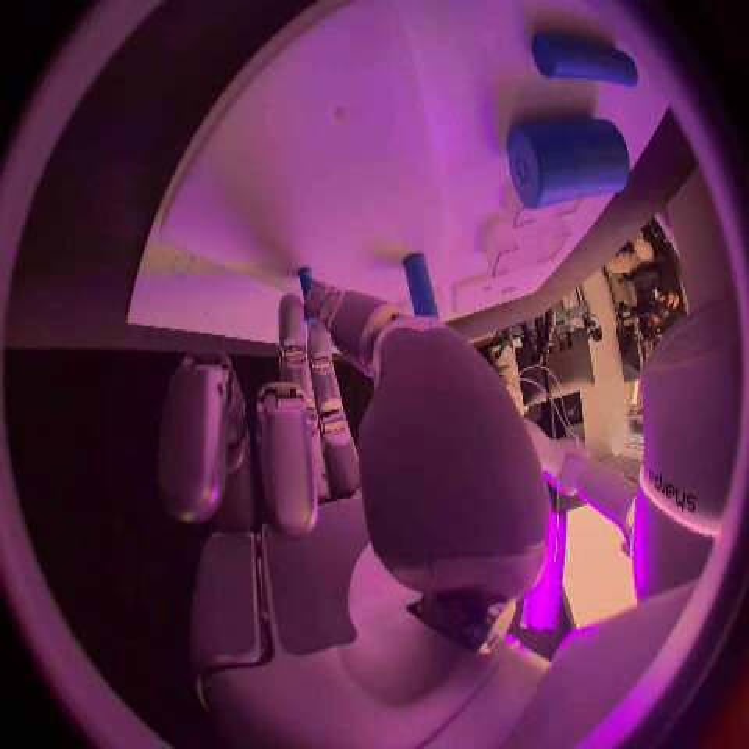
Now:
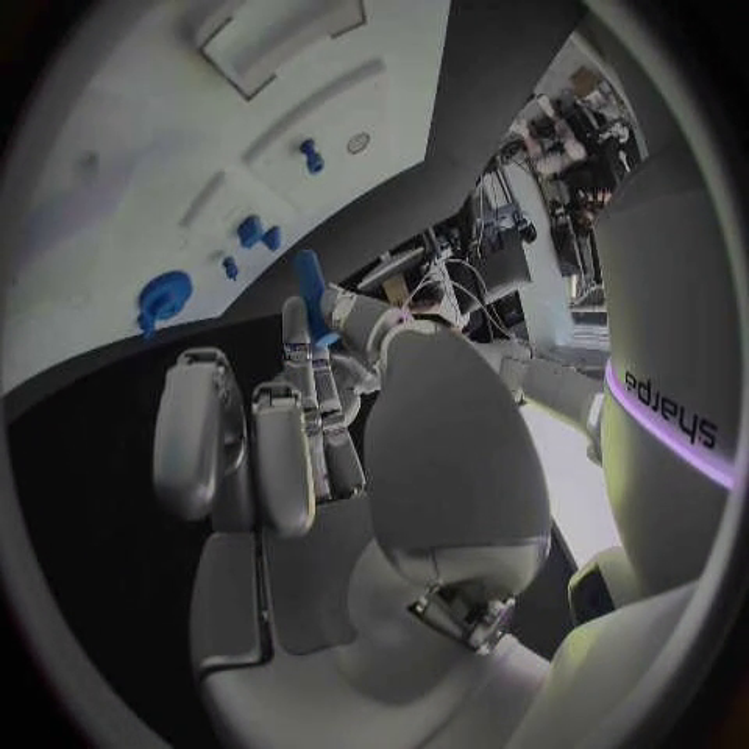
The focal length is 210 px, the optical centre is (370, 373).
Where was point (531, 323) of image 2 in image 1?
[588, 425]
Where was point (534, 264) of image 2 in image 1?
[598, 366]
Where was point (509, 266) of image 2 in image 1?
[575, 365]
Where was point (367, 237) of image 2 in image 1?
[473, 329]
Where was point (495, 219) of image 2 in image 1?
[566, 318]
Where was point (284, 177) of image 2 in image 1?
[465, 296]
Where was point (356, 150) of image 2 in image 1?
[505, 289]
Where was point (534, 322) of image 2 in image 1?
[592, 425]
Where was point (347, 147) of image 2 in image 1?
[502, 288]
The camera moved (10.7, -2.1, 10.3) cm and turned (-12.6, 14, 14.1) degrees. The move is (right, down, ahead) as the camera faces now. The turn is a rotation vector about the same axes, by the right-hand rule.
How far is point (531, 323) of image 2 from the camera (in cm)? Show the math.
Match in image 1: (588, 425)
Lens distortion: too large to triangulate
Depth ≈ 258.5 cm
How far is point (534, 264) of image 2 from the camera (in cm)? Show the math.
Match in image 1: (598, 366)
Lens distortion: too large to triangulate
Depth ≈ 223.1 cm
